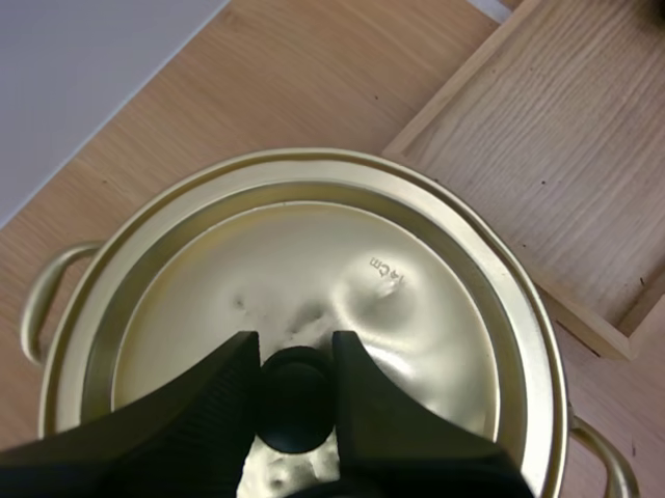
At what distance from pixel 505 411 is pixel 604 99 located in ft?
0.635

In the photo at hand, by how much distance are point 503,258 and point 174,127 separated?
0.206 meters

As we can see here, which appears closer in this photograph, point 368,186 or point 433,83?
point 368,186

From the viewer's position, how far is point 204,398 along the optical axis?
83 millimetres

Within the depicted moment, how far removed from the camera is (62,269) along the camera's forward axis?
0.139m

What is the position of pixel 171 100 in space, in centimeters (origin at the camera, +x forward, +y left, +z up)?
(24.8, 10.4, 9.2)

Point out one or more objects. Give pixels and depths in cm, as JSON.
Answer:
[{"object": "lid", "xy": [313, 281], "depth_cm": 14.6}, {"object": "small dark knob", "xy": [296, 406], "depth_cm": 11.6}]

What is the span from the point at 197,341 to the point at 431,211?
95mm

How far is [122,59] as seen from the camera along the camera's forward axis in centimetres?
25.4

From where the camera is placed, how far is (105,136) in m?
0.246

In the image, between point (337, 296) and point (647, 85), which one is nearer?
point (337, 296)

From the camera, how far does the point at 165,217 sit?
0.141 m

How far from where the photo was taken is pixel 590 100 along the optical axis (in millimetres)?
230

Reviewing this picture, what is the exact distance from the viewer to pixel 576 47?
0.772ft

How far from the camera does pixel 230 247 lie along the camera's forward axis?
5.79 inches

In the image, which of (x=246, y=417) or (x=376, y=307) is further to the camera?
(x=376, y=307)

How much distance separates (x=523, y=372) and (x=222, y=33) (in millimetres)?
254

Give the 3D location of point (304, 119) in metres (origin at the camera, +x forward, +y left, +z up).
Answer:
(0.243, 0.021, 0.077)
